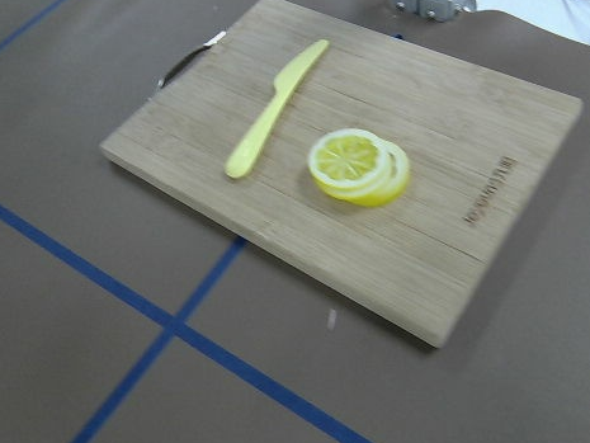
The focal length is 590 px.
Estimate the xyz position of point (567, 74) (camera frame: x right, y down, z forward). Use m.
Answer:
(0.235, -0.127, 0.491)

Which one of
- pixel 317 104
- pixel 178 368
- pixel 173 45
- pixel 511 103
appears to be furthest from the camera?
pixel 173 45

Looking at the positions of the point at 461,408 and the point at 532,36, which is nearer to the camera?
the point at 461,408

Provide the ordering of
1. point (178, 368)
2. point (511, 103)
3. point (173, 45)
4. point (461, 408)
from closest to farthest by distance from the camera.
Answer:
point (461, 408), point (178, 368), point (511, 103), point (173, 45)

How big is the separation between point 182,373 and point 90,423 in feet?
0.21

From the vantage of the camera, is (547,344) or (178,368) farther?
(178,368)

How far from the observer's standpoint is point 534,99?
46.3 centimetres

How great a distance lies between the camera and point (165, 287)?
43.9cm

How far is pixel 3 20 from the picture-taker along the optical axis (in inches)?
26.98

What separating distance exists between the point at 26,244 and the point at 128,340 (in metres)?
0.14

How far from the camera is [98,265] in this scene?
461mm

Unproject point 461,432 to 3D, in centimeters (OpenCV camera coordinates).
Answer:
(9.8, 12.4, 34.5)

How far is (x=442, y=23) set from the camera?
0.55 metres

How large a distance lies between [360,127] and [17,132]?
329mm

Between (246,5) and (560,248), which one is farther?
(246,5)

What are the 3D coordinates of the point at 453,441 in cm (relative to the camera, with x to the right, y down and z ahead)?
(9.3, 12.9, 34.3)

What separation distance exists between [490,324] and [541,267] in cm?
5.7

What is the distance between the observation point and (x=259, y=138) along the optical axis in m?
0.48

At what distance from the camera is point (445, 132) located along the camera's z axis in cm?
45.9

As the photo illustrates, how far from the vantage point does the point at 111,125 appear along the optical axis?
55.1cm

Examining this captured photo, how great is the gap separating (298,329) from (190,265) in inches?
3.97

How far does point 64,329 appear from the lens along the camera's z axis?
0.43m

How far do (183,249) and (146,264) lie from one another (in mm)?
30
